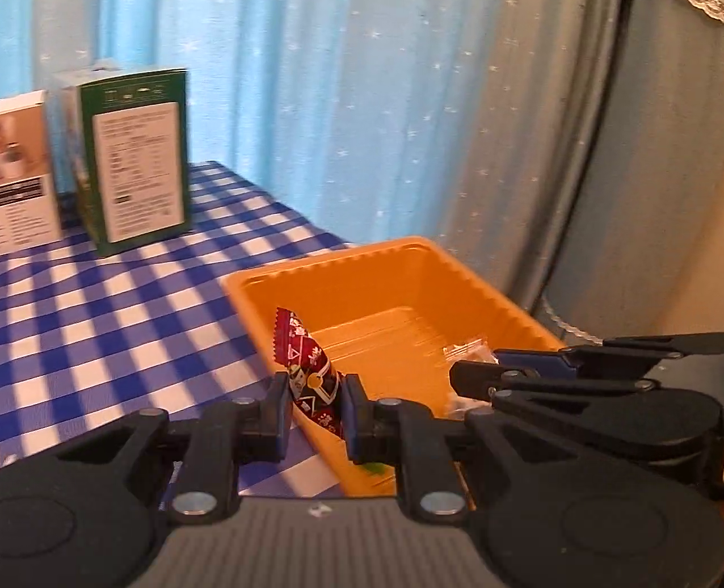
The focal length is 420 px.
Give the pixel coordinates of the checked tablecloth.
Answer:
[47,318]

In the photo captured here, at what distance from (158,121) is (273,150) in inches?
18.28

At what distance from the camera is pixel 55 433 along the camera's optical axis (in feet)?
0.801

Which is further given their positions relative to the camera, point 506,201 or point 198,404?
point 506,201

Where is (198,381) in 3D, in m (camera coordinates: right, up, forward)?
(-0.132, -0.072, 0.322)

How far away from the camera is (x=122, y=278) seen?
0.401 m

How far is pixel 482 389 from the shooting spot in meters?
0.197

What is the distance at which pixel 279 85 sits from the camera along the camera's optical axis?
76.2 cm

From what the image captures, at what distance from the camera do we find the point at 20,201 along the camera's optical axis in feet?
1.260

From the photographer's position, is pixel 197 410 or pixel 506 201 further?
pixel 506 201

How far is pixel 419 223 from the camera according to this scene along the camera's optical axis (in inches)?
45.48

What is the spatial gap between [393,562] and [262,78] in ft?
2.829

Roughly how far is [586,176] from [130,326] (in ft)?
3.935

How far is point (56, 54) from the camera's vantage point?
1.483ft

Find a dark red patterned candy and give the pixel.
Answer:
[308, 374]

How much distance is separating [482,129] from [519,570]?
1.164 m

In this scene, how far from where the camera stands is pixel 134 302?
0.377m

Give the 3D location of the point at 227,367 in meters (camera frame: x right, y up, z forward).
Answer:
(-0.112, -0.062, 0.339)

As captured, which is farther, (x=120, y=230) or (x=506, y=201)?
(x=506, y=201)
